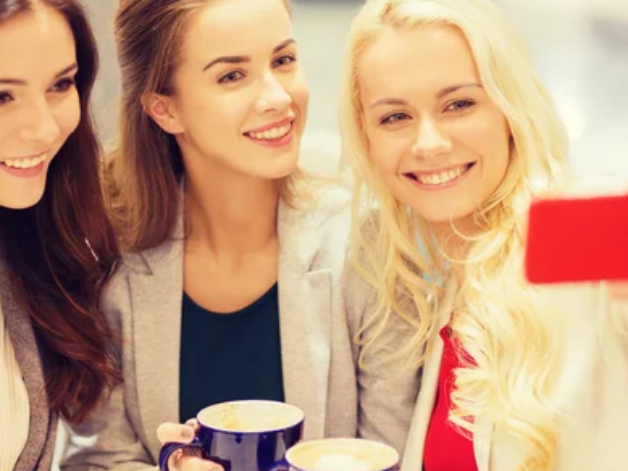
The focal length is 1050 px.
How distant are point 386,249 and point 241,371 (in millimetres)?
309

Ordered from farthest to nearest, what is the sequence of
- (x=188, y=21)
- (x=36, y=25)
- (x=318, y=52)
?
(x=318, y=52), (x=188, y=21), (x=36, y=25)

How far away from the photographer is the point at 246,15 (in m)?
1.65

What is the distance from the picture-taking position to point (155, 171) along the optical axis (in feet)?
5.91

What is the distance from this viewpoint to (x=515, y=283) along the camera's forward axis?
1.47 metres

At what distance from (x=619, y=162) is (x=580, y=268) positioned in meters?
3.05

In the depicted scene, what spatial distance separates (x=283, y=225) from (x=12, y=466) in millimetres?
580

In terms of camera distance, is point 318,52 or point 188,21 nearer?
point 188,21

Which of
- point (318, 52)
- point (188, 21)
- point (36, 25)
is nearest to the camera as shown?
point (36, 25)

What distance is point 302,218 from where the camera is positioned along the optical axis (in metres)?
1.78

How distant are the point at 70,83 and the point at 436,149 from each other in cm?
53

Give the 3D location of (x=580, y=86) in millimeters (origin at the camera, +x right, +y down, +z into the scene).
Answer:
(999, -562, 3995)

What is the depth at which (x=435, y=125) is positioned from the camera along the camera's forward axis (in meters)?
1.52

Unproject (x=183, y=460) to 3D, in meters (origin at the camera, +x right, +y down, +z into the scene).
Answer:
(-0.16, 0.27, 1.25)

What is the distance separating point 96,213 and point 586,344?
742mm

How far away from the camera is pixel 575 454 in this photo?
137 cm

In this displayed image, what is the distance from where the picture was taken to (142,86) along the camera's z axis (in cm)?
178

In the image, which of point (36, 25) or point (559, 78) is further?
point (559, 78)

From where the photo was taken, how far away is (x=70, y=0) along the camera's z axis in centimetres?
143

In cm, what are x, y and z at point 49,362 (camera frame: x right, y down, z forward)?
(-39, 19, 154)

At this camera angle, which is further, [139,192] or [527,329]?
[139,192]

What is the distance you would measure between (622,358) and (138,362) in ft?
2.42

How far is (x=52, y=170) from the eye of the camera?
1.56 meters
